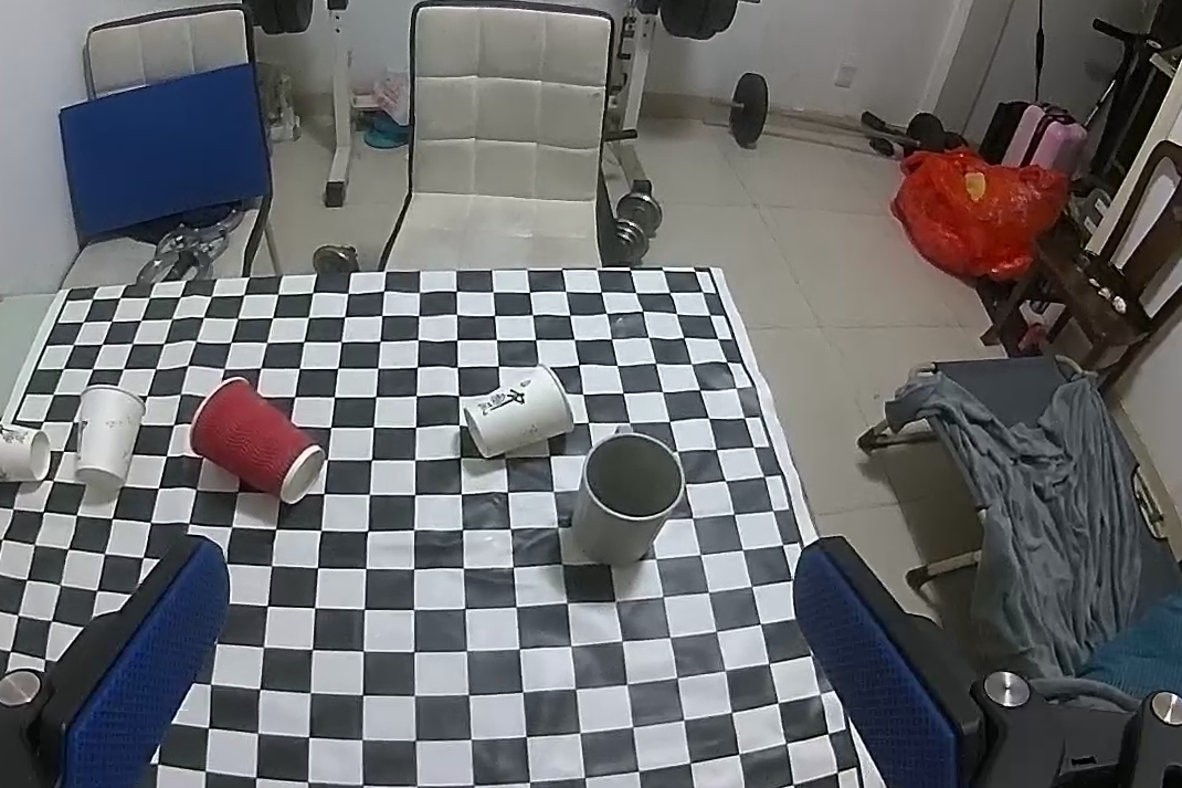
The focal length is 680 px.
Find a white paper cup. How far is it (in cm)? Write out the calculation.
Position in the image: (529, 407)
Edges: (469, 435), (566, 394)
Size in pixels = √((566 - 469)² + (435 - 394)²) = 105 px
Physical size ≈ 10.0 cm
Depth = focal length × physical size / size in pixels = 680 × 10.0 / 105 = 64.8 cm
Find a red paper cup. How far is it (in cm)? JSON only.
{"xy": [241, 432], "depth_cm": 59.1}
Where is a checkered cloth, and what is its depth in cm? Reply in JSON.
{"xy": [438, 711], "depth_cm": 50.6}
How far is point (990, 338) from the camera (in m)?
1.92
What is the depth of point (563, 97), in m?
1.34
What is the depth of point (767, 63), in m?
2.54
